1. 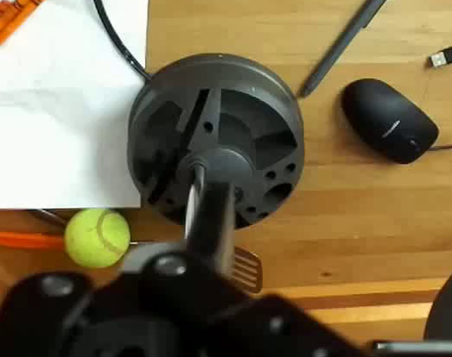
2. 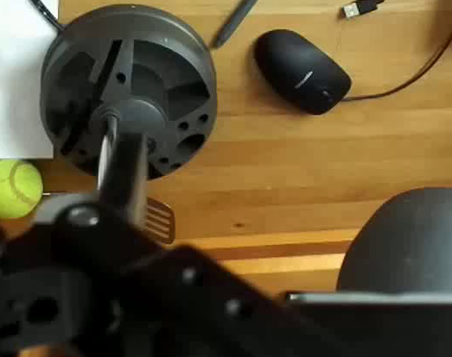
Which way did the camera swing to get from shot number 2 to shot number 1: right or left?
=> Left.
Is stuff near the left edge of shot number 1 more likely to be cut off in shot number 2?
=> Yes.
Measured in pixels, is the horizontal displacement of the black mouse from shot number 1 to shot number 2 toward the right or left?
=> Left.
